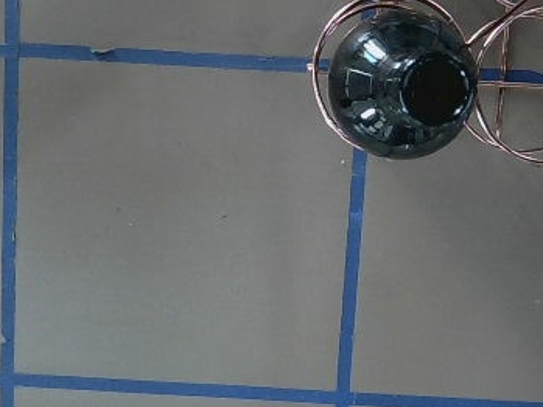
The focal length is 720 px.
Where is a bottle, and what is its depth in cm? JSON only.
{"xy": [400, 69], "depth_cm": 25.5}
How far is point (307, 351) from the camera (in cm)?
52.2
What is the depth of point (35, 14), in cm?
49.3
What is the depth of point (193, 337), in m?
0.52
